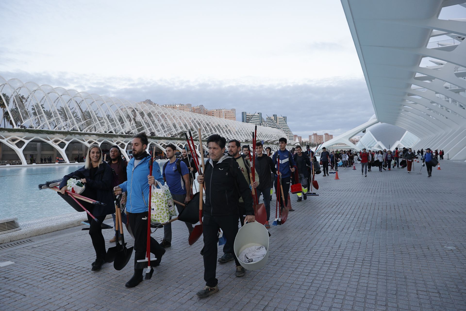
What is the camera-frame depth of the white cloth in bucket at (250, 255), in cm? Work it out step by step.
Edges: (238, 258), (266, 249)
Real span across the view: about 35.4 cm
Span in the image = sqrt((266 - 238)^2 + (258 - 249)^2) = 29 px
Focal length: about 310 px
Depth = focal length * real span / span in the image = 310 * 35.4 / 29 = 378.4 cm
